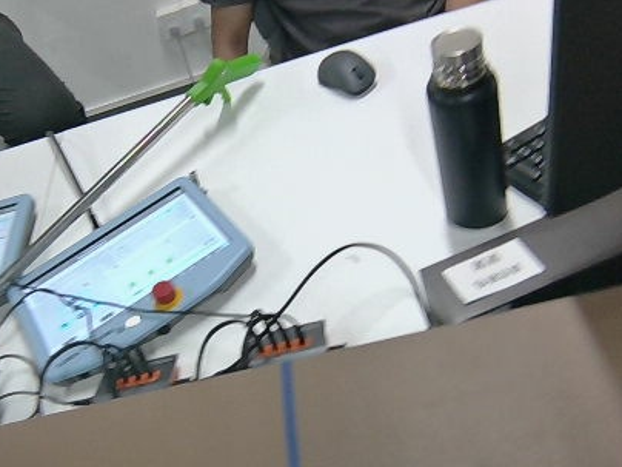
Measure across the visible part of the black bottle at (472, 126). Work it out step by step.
True span: about 6.3 cm
Endpoints: (435, 131), (500, 124)
Span in the image = sqrt((500 - 435)^2 + (131 - 124)^2) = 65 px
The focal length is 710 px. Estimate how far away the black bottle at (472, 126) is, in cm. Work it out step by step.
Distance = focal length * true span / span in the image = 710 * 6.3 / 65 = 68.8 cm
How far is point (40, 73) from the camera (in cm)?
146.8
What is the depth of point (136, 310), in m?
0.840
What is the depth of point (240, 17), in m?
1.402
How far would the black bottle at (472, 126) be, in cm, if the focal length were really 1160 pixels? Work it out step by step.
Distance = focal length * true span / span in the image = 1160 * 6.3 / 65 = 112.4 cm
